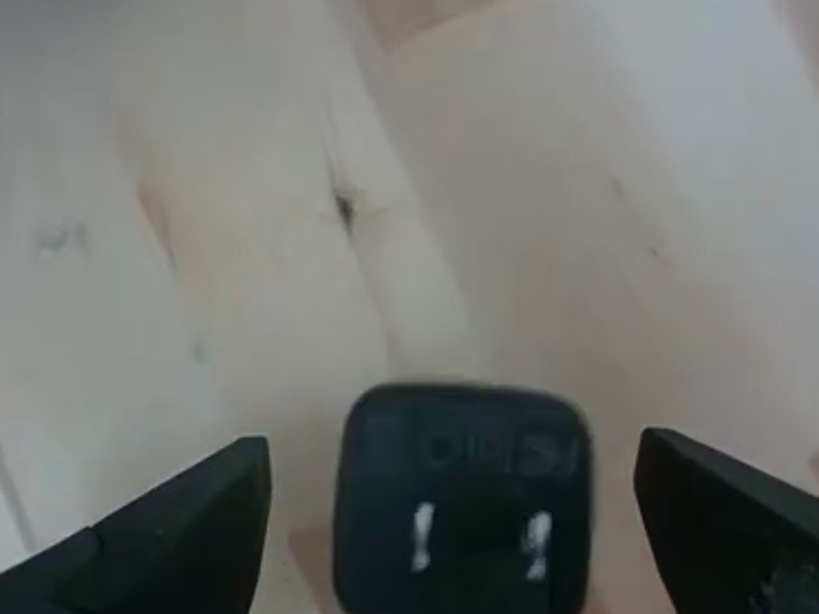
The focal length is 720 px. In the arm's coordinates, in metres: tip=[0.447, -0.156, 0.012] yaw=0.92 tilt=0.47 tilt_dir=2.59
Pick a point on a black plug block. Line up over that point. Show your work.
Black plug block: pixel (460, 509)
Going straight down, the gripper lands at: (464, 459)
Offset right in the picture ~ -0.002 m
Offset up in the picture ~ -0.005 m
Picture right, in the arm's axes = (cos(yaw), sin(yaw)) = (cos(0.92), sin(0.92)) = (0.606, 0.796)
Picture up, in the arm's axes = (-sin(yaw), cos(yaw)) = (-0.796, 0.606)
Move = offset right * picture right + offset up * picture up = -0.002 * (0.606, 0.796) + (-0.005) * (-0.796, 0.606) = (0.003, -0.005) m
New position = tip + move = (0.447, -0.156) + (0.003, -0.005) = (0.450, -0.161) m
Length of the move = sqrt(0.003**2 + (-0.005)**2) = 0.006 m
Already lined up (within 0.02 m)? 0.006 < 0.02, so yes
